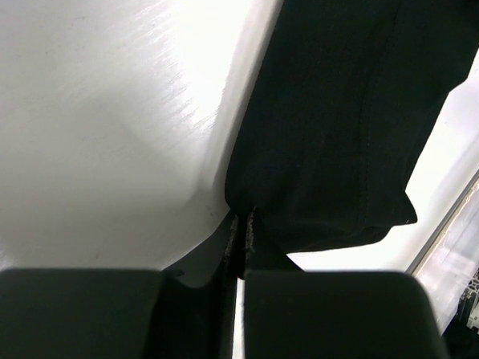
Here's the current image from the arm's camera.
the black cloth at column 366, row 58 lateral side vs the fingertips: right
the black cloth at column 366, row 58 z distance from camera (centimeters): 16
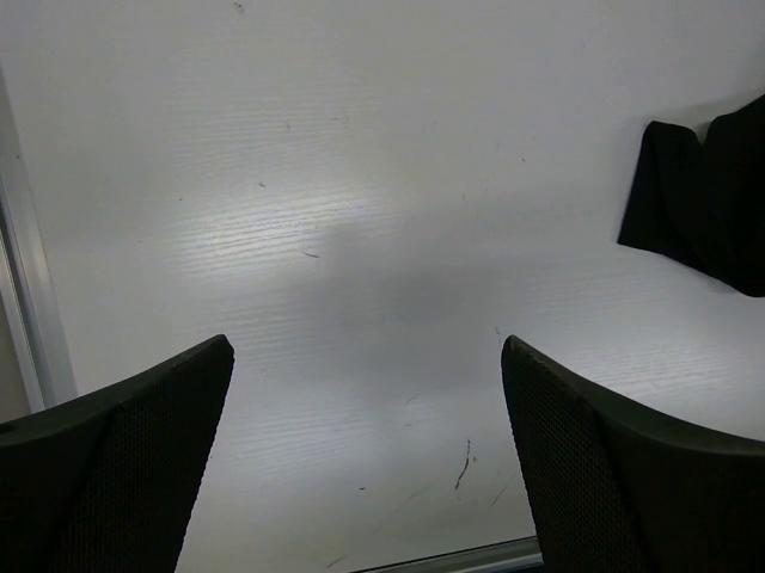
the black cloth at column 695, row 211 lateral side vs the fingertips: right
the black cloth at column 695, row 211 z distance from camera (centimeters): 35
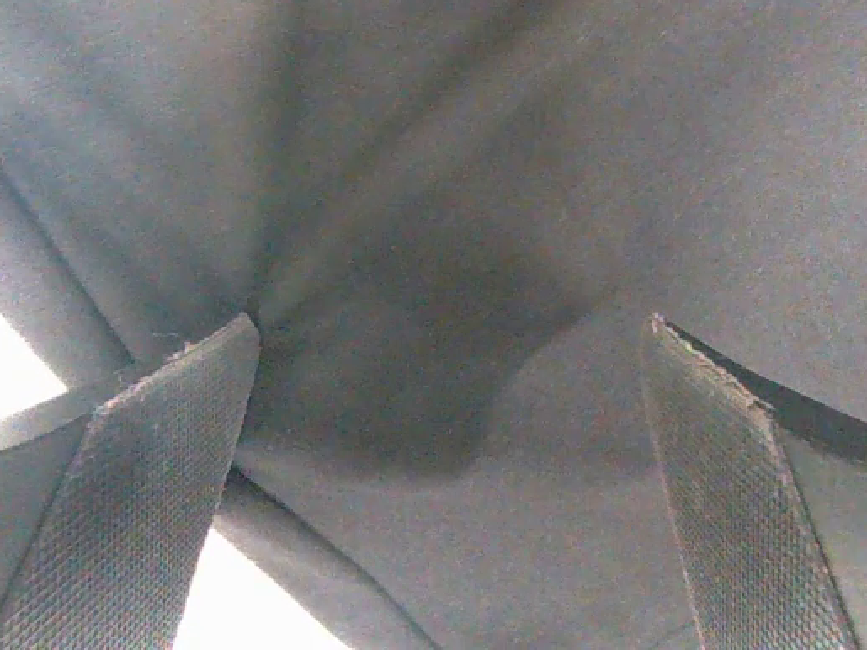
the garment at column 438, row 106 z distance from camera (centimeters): 14
